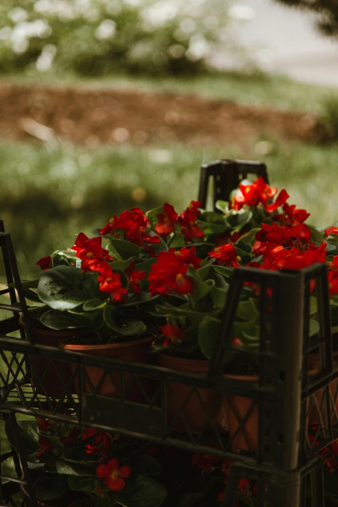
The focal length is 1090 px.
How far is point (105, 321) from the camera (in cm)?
140.4
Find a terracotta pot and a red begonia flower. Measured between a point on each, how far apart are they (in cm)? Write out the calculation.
Terracotta pot: pixel (118, 353), depth ≈ 141.5 cm
Red begonia flower: pixel (169, 276), depth ≈ 136.4 cm
Difference in the image plane ≈ 12.2 cm
Depth difference = 141.5 - 136.4 = 5.1 cm
Straight-line distance = sqrt(difference in the image plane^2 + depth difference^2) = sqrt(12.2^2 + 5.1^2) = 13.2 cm
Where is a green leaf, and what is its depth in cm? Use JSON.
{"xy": [184, 313], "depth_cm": 134.9}
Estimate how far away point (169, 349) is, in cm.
143.1
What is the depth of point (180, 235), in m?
1.747
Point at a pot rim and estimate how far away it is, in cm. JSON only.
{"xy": [103, 346], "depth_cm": 140.3}
